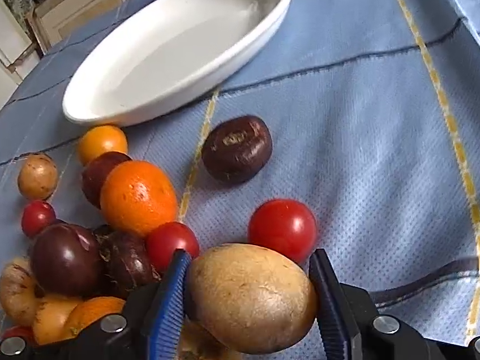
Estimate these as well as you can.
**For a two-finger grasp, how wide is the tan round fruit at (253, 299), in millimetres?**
In reality, the tan round fruit at (253, 299) is 38 mm wide.

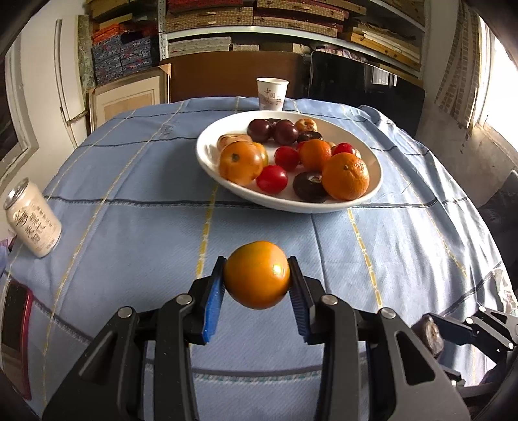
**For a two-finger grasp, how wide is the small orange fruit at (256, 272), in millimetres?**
In reality, the small orange fruit at (256, 272) is 36 mm wide.

